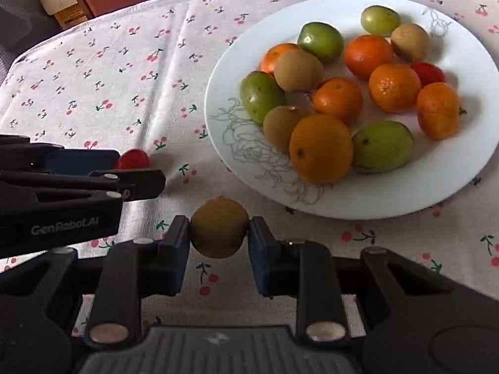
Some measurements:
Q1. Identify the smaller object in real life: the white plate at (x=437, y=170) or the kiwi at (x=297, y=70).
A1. The kiwi.

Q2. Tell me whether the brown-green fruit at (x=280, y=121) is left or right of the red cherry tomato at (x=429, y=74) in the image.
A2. Left.

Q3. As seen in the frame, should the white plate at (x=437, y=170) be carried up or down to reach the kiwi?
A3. Up.

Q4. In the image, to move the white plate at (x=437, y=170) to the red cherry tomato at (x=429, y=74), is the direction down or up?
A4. Up.

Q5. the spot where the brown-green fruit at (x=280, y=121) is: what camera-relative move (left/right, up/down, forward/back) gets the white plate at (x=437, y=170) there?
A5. Left 8.2 cm / up 2.7 cm / forward 3.3 cm.

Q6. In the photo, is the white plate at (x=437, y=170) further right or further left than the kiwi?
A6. Right.

